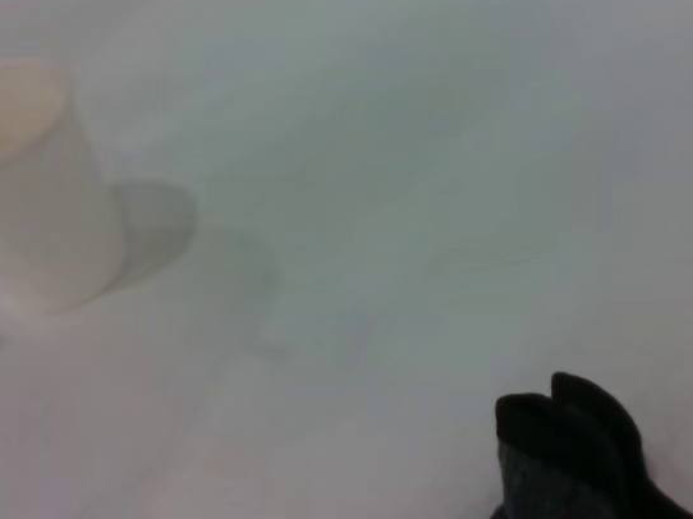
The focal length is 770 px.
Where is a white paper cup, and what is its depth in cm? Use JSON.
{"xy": [38, 219], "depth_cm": 28.2}
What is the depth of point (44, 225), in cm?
28.5
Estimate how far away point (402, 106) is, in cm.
38.7
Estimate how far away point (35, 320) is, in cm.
32.3
